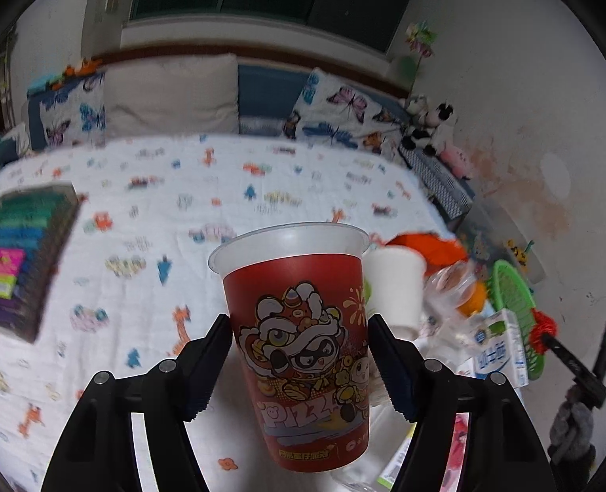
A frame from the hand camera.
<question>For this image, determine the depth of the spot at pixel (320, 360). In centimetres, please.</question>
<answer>8.8cm</answer>
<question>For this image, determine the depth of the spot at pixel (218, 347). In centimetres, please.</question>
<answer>9.2cm</answer>
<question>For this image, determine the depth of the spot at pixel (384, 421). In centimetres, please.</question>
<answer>17.7cm</answer>
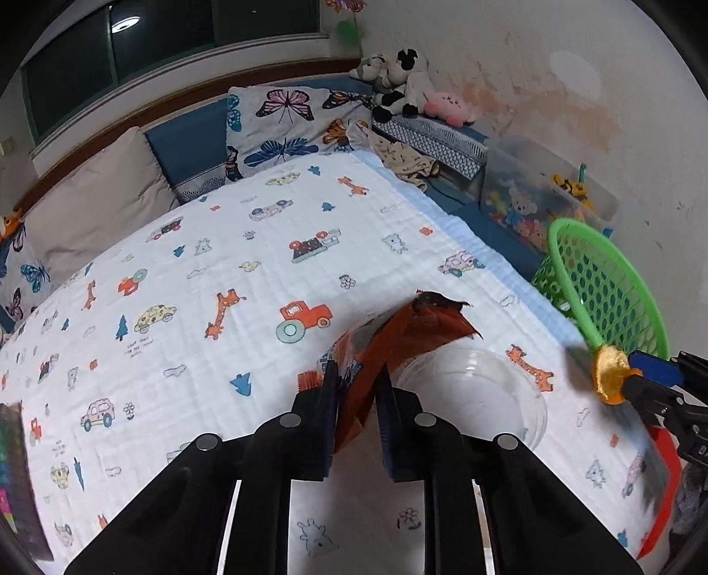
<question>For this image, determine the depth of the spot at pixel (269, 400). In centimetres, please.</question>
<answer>16.8cm</answer>
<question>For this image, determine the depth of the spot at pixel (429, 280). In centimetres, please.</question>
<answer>23.2cm</answer>
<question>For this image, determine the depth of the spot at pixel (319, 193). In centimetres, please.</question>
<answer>31.8cm</answer>
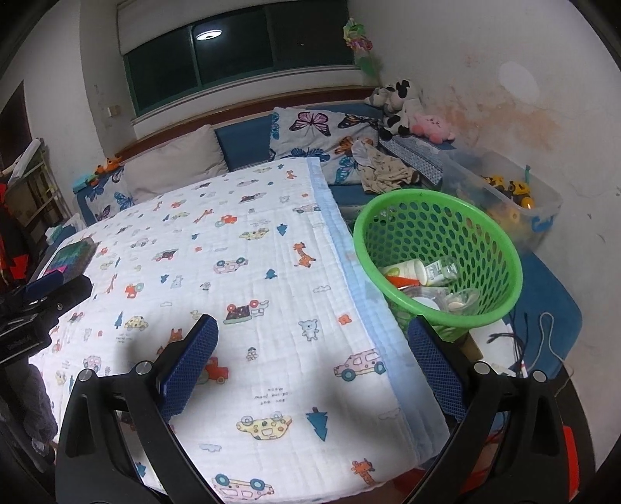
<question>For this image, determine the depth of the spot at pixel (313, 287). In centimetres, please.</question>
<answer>28.4cm</answer>
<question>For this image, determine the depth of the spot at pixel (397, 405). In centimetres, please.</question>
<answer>16.7cm</answer>
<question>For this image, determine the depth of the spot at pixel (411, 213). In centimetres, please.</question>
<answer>41.4cm</answer>
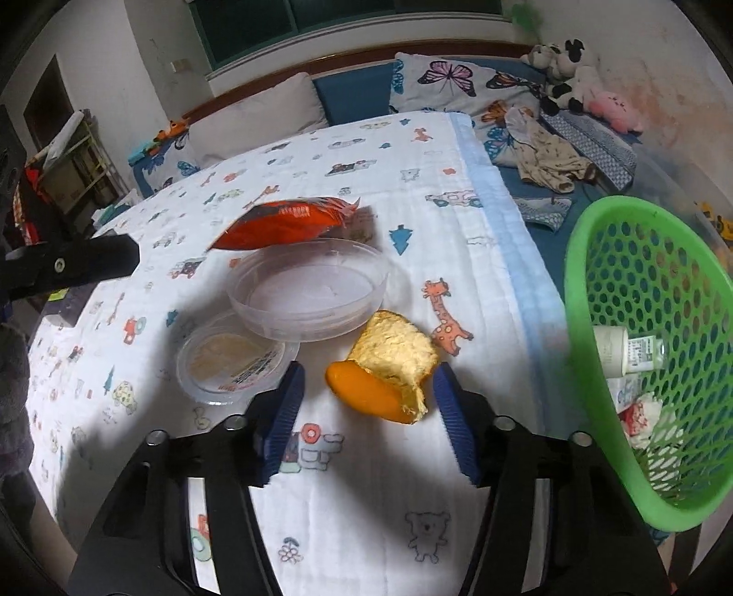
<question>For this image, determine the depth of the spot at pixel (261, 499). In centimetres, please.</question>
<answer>10.9cm</answer>
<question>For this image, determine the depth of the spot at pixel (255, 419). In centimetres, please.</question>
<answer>7.7cm</answer>
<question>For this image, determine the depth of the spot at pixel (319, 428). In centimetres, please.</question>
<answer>13.2cm</answer>
